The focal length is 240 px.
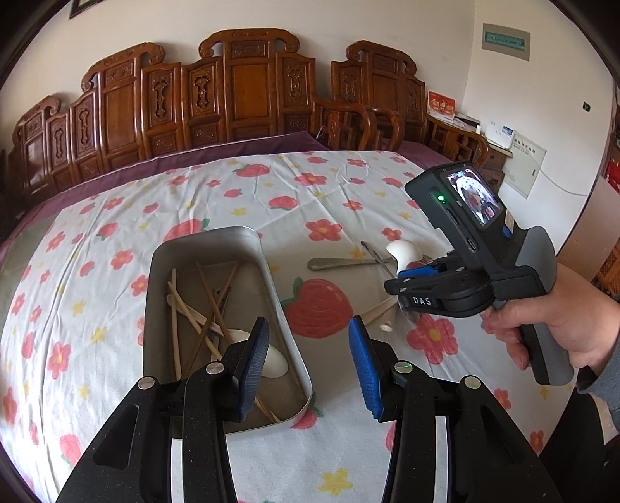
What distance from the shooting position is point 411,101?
1.206 meters

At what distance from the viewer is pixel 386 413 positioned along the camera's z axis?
6.4cm

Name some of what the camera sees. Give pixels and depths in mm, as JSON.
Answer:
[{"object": "metal tray", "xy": [255, 293], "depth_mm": 262}]

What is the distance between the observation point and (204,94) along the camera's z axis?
87.3cm

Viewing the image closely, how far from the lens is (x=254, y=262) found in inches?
11.36

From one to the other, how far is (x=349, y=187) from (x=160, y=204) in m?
0.383

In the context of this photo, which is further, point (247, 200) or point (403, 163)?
point (403, 163)

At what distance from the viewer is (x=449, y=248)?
1.150ft

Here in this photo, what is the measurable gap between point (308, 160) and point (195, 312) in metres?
0.478

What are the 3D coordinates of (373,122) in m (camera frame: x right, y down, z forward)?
(0.218, -0.478, 0.687)

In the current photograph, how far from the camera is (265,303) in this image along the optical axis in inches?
9.99

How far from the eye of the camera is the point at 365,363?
0.087 meters

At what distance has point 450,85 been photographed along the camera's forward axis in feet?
3.964

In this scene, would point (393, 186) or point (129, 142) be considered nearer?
point (393, 186)

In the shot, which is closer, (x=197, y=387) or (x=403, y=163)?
(x=197, y=387)

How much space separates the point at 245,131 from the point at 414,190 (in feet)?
3.799

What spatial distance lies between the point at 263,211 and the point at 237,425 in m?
0.317

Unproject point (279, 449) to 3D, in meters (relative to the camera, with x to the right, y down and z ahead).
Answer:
(-0.024, 0.151, 0.149)
